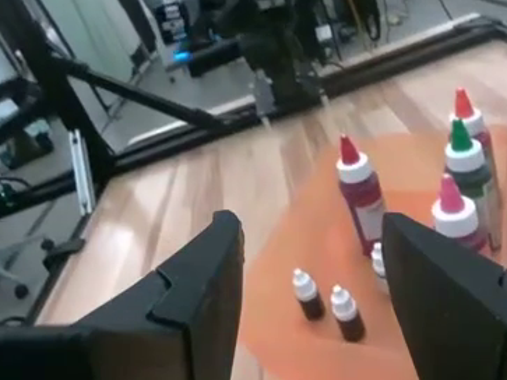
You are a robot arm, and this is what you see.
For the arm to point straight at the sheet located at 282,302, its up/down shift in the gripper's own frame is 20.2 cm down.
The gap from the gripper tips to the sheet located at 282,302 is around 30.3 cm.
